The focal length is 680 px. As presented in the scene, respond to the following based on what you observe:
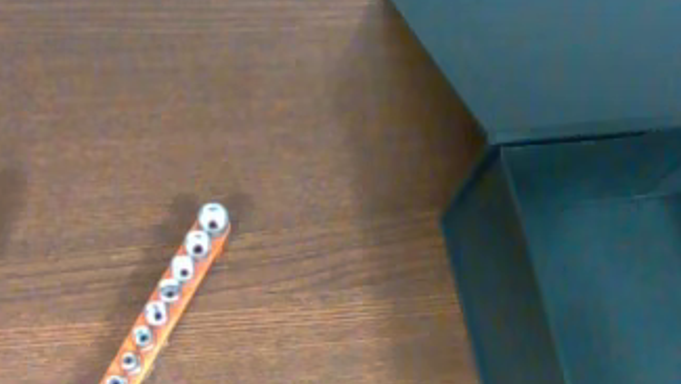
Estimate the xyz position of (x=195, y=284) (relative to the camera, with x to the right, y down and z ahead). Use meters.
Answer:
(-0.072, 0.046, 0.332)

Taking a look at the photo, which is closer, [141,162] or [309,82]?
[141,162]

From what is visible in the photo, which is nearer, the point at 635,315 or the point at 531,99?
the point at 531,99

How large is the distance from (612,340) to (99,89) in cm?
31.5

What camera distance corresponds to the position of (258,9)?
429 mm

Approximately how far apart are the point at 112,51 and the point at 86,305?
0.16 meters

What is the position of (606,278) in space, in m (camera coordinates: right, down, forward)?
(0.146, 0.048, 0.382)

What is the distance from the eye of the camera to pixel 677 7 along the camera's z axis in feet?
1.46

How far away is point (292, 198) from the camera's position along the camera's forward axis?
37.4 centimetres

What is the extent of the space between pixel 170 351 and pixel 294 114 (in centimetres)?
15.3

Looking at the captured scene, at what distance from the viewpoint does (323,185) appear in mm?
381

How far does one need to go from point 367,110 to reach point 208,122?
0.09m

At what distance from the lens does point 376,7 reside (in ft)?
1.46

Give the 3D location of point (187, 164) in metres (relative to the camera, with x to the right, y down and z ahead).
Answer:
(-0.085, -0.015, 0.374)

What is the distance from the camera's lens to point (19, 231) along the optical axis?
0.34 m

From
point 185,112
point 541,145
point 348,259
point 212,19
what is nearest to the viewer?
point 541,145

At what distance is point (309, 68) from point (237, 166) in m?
0.08

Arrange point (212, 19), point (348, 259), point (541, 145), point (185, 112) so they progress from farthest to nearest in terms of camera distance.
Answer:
1. point (212, 19)
2. point (185, 112)
3. point (348, 259)
4. point (541, 145)

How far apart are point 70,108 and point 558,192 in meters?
0.27

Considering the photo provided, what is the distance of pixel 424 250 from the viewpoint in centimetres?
37.3

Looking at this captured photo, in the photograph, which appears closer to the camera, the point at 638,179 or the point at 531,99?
the point at 531,99

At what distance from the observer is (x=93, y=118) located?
377 mm

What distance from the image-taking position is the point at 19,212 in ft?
1.14
